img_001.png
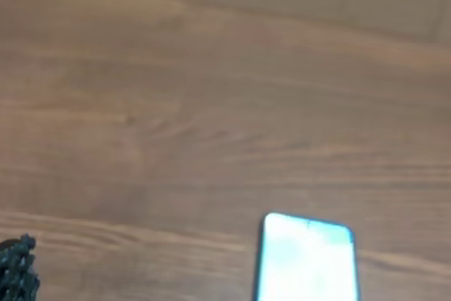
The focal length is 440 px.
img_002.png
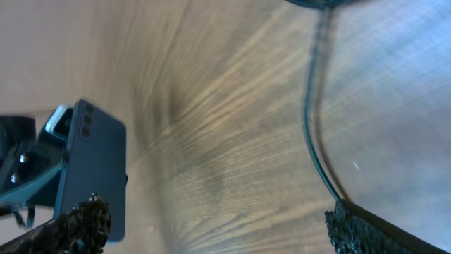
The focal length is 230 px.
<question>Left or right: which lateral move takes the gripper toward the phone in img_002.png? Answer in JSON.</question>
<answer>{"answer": "left"}</answer>
